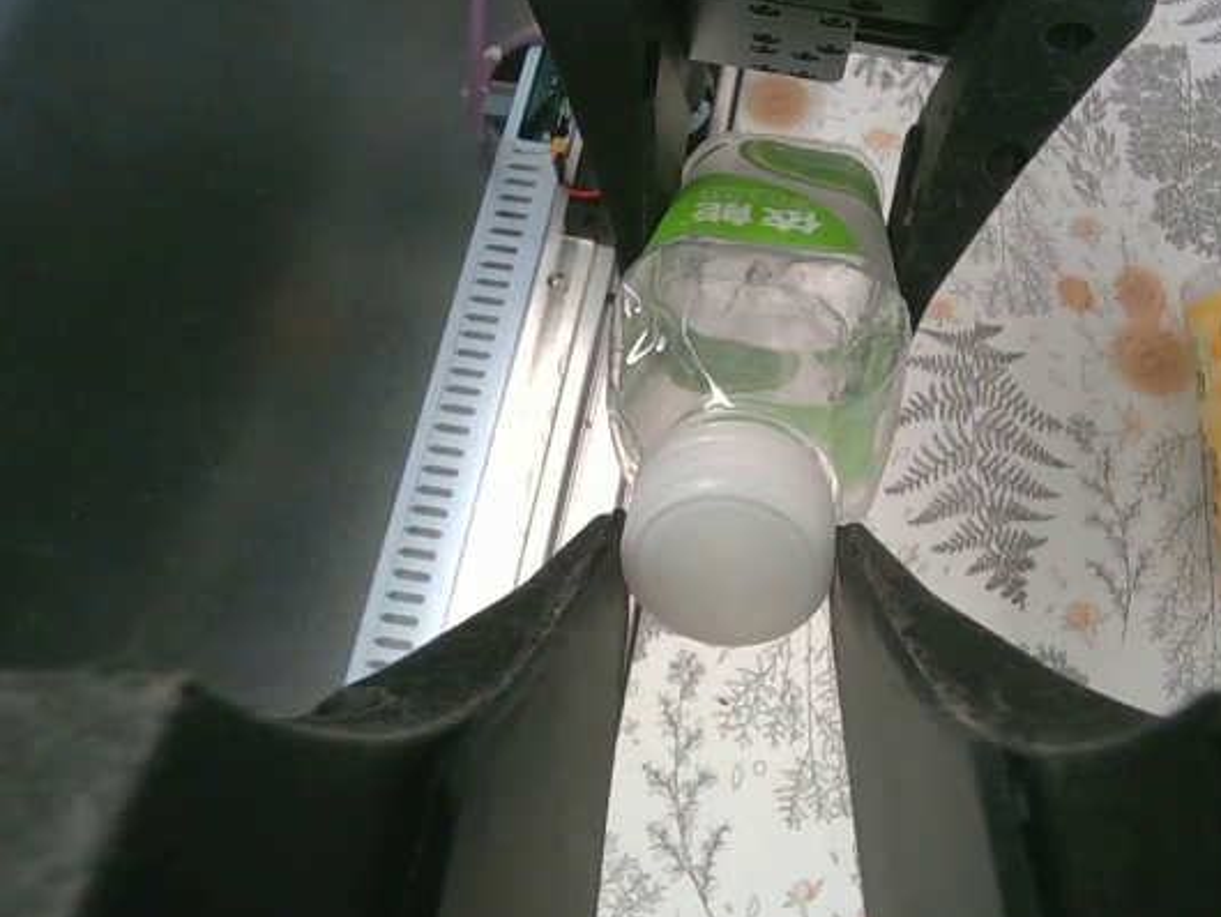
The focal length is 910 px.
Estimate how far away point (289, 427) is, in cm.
47.2
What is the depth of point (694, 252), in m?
0.17
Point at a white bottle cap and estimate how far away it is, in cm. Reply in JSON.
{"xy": [726, 544], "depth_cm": 12.8}
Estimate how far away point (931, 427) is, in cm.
48.8
